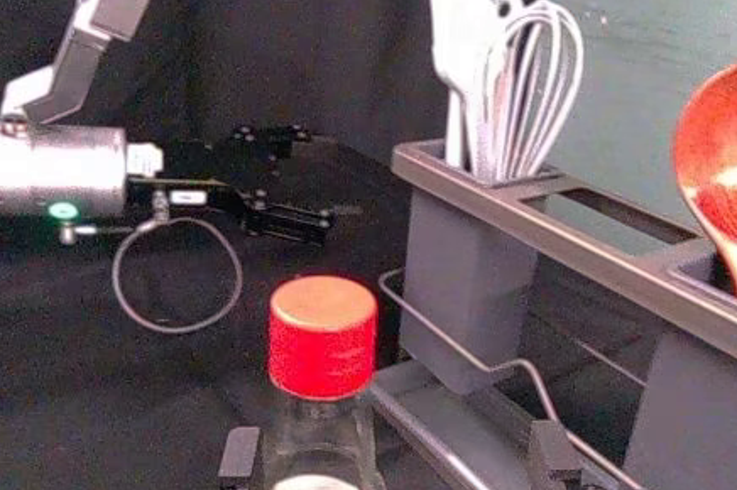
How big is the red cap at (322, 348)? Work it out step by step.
Real size ≈ 3.5 cm
Edges: (322, 276), (322, 399)
Apparent size = 399 - 276 = 123 px
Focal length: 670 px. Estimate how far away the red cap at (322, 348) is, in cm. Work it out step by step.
Distance from the camera = focal length · real size / apparent size = 670 · 3.5 / 123 = 19.1 cm
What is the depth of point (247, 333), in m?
0.47
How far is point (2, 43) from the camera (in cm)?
74.3
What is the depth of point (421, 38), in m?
0.94
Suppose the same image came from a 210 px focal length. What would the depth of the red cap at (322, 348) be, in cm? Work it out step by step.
Distance from the camera = focal length · real size / apparent size = 210 · 3.5 / 123 = 6.0 cm
